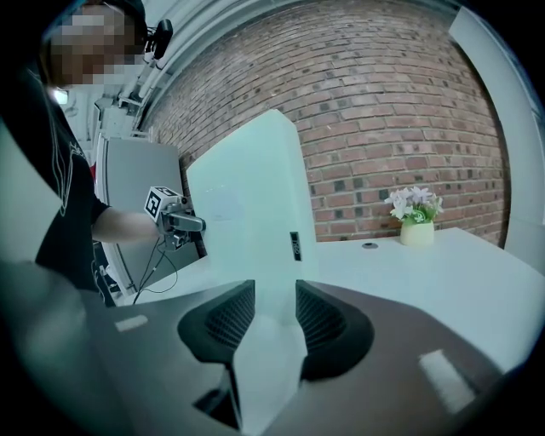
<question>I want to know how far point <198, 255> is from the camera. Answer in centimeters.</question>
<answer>94.3 cm.</answer>
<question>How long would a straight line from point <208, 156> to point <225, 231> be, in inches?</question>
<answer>5.4 in.</answer>
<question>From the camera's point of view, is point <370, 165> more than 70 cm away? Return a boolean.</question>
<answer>False</answer>
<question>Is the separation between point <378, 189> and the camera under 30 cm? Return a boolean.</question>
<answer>False</answer>
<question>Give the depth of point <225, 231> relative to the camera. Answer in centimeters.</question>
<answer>22.0 cm.</answer>
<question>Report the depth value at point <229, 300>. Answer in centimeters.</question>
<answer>7.3 cm.</answer>
